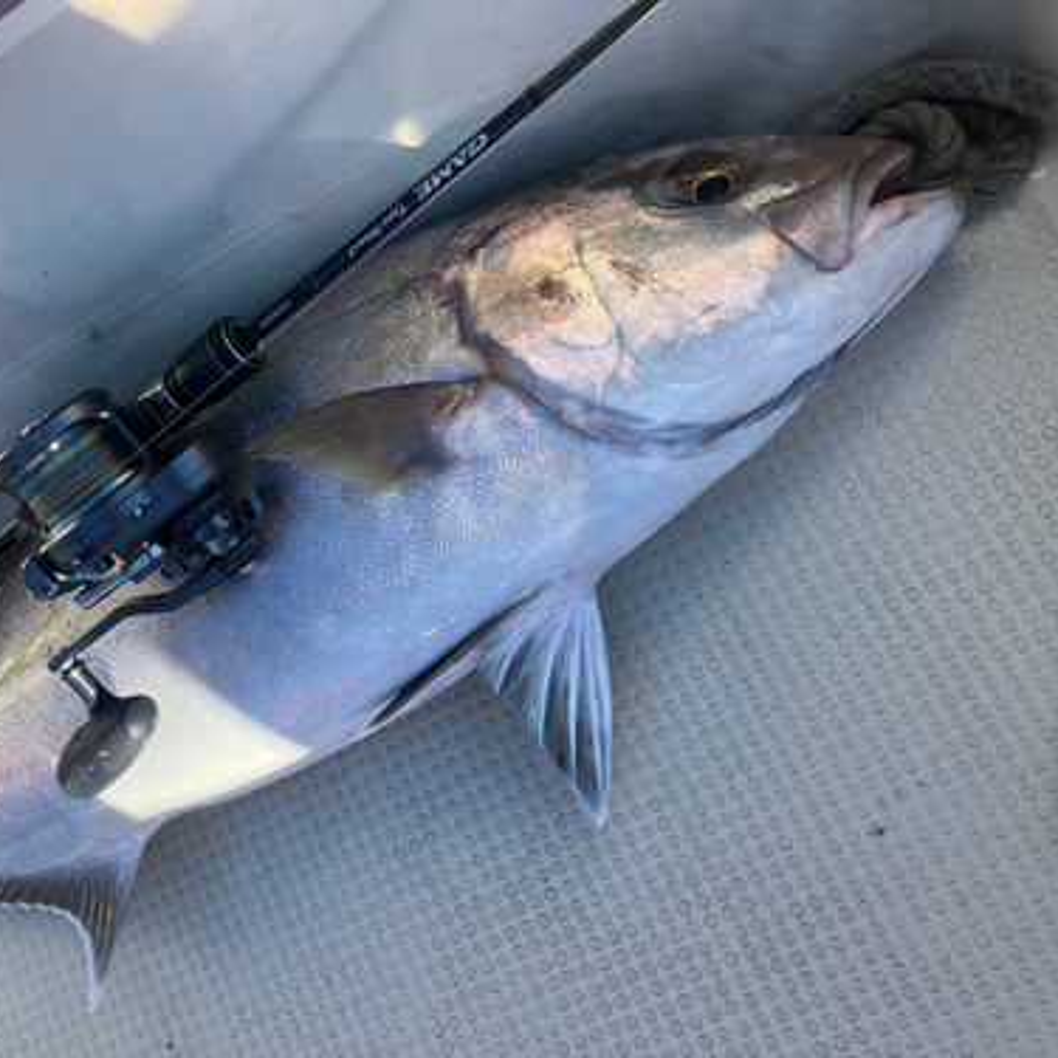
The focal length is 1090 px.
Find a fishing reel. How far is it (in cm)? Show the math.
Position in the image: (131, 523)
Edge pixels: (69, 794), (221, 320)
Apparent size = sqrt((221 - 69)^2 + (794 - 320)^2) = 498 px
Actual size ≈ 16.7 cm
Distance = focal length * actual size / apparent size = 1090 * 16.7 / 498 = 36.6 cm
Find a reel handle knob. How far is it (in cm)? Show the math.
Position in the image: (102, 737)
Edge pixels: (83, 799), (114, 695)
Apparent size = sqrt((114 - 83)^2 + (799 - 695)^2) = 109 px
Actual size ≈ 3.7 cm
Distance = focal length * actual size / apparent size = 1090 * 3.7 / 109 = 37.0 cm
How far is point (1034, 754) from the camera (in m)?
0.416
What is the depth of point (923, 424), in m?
0.439
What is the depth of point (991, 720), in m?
0.421
